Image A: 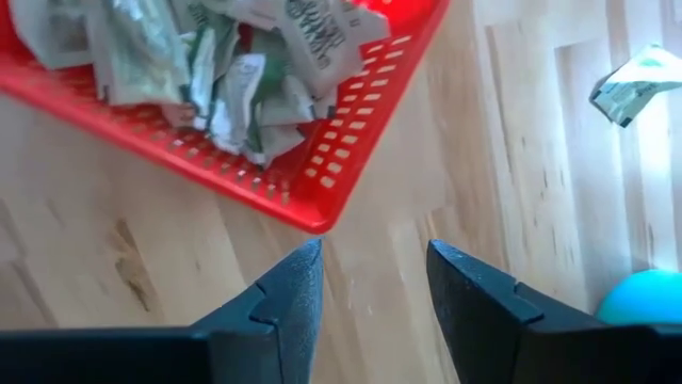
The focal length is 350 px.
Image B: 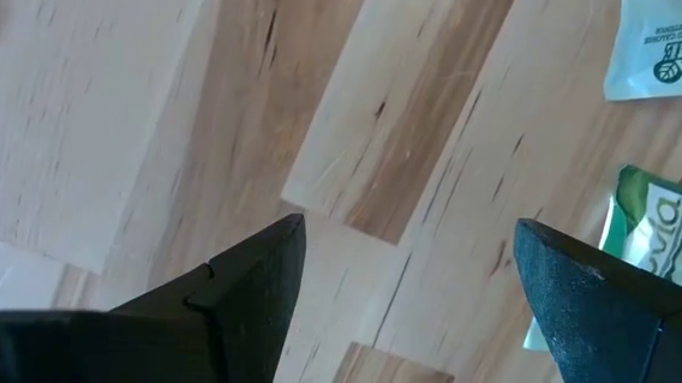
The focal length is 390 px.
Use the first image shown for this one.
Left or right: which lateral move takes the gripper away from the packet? Left.
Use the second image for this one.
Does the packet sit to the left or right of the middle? Right.
